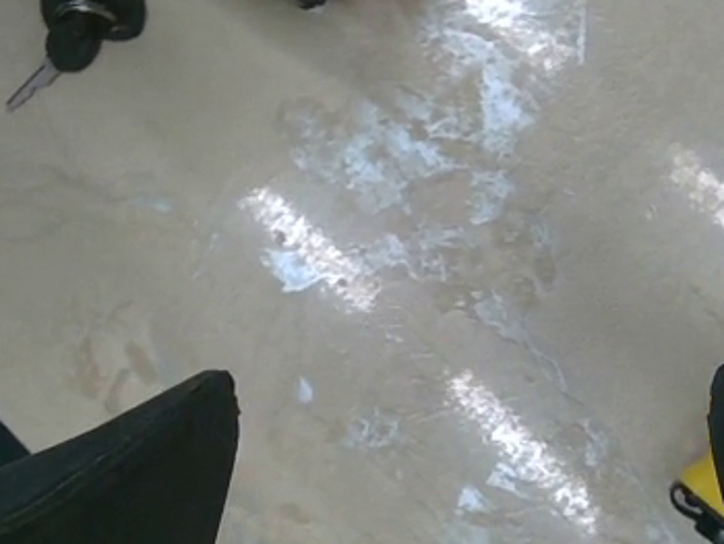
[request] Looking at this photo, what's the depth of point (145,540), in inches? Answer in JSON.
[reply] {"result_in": 4.4}
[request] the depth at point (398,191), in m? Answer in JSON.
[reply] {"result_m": 0.309}
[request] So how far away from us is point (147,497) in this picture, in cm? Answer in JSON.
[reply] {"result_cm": 11.3}
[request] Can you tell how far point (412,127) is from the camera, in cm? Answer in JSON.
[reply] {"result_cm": 30.7}
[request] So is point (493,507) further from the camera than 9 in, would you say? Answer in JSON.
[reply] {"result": true}
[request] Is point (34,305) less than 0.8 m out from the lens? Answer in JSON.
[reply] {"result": true}
